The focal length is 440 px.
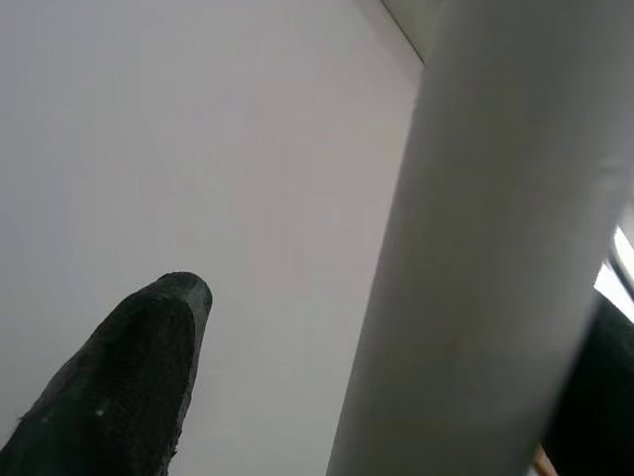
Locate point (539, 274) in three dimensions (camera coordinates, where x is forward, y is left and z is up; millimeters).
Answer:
(61, -31, -5)

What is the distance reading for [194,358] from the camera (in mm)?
87

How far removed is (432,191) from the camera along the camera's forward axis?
0.065 m

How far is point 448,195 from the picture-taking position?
63mm

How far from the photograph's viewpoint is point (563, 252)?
6.1 centimetres

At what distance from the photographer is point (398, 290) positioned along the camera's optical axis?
70 mm

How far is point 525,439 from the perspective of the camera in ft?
0.228

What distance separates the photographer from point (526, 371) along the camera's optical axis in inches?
2.56

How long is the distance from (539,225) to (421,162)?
20 mm

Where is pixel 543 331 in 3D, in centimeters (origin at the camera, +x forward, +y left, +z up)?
(6.4, -3.3, -1.4)

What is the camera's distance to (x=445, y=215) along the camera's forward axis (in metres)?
0.063

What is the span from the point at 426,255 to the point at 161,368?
45mm

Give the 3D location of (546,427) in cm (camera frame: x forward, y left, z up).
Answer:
(7.2, -3.7, -3.1)

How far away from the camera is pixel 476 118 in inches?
2.37

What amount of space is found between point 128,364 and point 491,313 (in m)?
0.053

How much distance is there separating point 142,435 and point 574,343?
6.4cm

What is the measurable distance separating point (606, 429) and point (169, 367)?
0.066m
